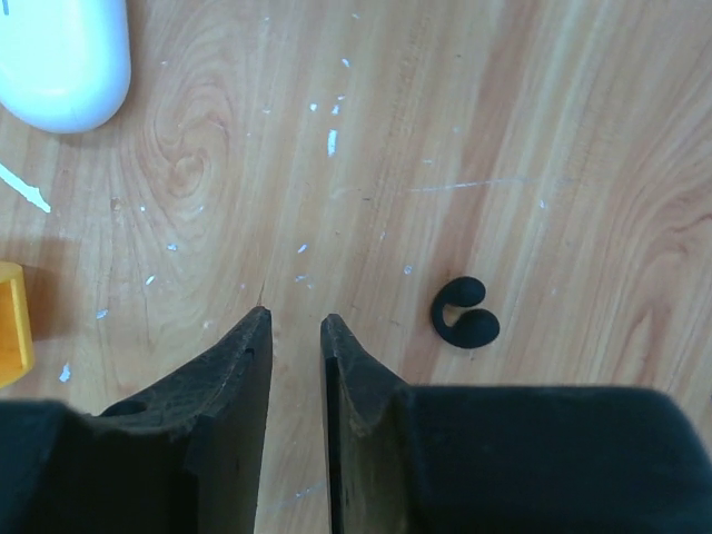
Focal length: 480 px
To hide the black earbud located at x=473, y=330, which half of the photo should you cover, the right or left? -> Right
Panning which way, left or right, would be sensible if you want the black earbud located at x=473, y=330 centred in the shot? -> Right
